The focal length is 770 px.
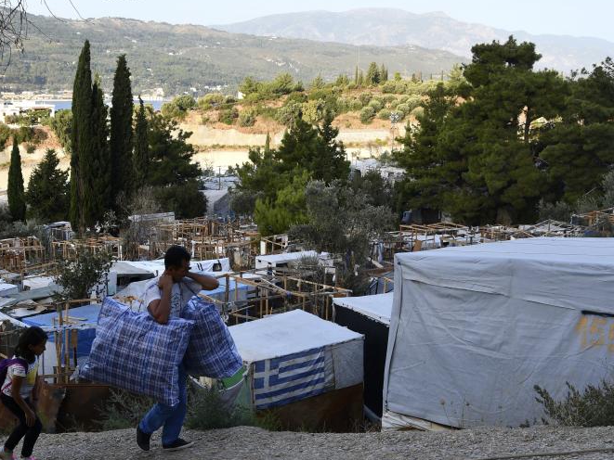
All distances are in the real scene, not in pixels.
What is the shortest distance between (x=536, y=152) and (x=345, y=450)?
30.3 meters

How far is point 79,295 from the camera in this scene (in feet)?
52.1

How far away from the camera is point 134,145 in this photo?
3828cm

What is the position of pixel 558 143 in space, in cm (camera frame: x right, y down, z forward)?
(1027, -356, 3238)

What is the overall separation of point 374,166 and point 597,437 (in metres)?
42.0

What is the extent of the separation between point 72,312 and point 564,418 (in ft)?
31.5

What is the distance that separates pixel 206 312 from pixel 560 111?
1193 inches

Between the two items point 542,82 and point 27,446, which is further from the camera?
point 542,82

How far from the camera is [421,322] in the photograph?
799 centimetres

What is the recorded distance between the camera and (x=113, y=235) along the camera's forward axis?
107 ft

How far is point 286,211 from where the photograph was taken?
25881 millimetres

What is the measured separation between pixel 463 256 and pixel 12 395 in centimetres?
440

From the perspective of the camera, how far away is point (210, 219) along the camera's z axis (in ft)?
111

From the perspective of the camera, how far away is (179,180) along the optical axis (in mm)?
42153

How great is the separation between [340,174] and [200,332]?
102 feet

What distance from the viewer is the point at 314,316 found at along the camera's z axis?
1123cm

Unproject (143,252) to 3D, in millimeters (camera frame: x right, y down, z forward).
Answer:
(-5509, 769, 25798)

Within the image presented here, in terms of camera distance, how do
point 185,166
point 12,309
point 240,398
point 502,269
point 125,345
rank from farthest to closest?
point 185,166 > point 12,309 > point 240,398 > point 502,269 > point 125,345

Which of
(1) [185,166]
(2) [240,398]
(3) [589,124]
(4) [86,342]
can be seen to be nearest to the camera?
(2) [240,398]

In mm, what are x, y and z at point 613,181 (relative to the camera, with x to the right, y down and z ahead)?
(11043, -1764, 28714)

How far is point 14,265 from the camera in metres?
24.4

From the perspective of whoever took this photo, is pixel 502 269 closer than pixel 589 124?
Yes

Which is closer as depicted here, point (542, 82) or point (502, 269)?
point (502, 269)
